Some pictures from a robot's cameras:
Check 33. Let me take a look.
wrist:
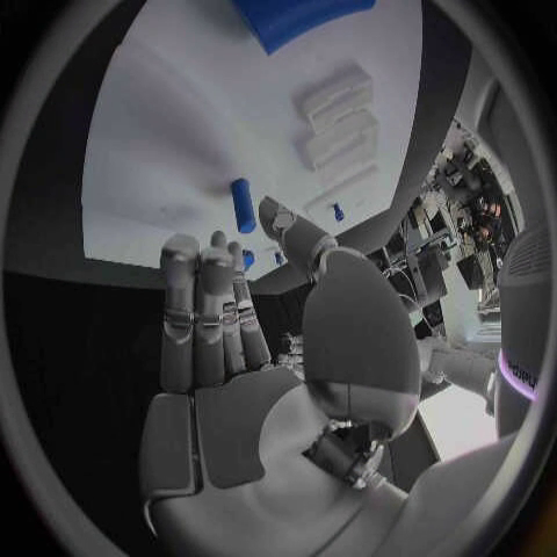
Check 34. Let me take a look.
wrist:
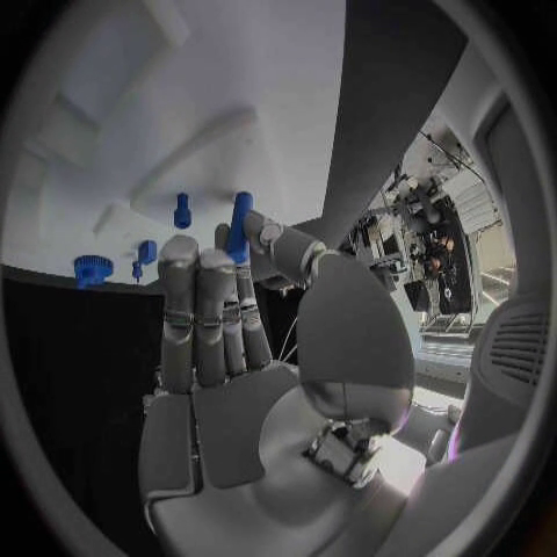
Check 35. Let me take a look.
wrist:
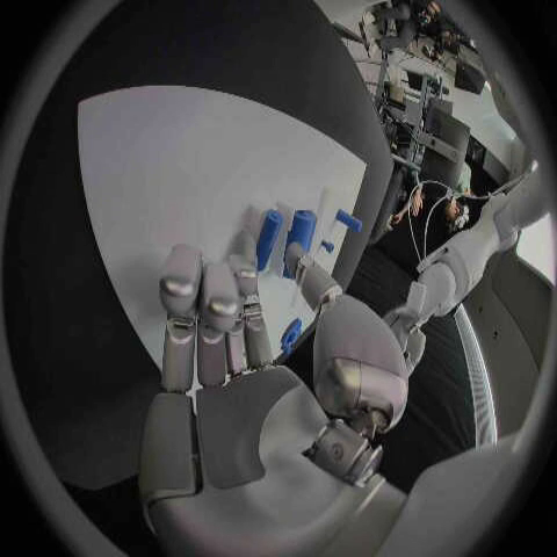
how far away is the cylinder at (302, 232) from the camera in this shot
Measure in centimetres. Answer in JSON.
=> {"answer_cm": 14}
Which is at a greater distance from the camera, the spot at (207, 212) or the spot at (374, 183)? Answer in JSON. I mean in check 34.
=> {"answer": "spot at (374, 183)"}
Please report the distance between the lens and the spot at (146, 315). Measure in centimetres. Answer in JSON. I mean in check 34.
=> {"answer_cm": 40}
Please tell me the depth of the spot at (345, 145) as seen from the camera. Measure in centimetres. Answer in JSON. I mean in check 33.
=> {"answer_cm": 13}
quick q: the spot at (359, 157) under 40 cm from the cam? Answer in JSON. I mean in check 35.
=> {"answer": true}
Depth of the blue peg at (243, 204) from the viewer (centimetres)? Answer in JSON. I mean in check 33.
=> {"answer_cm": 13}
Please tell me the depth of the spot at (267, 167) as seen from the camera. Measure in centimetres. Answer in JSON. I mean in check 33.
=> {"answer_cm": 13}
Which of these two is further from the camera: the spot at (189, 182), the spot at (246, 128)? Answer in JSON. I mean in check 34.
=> {"answer": "spot at (189, 182)"}
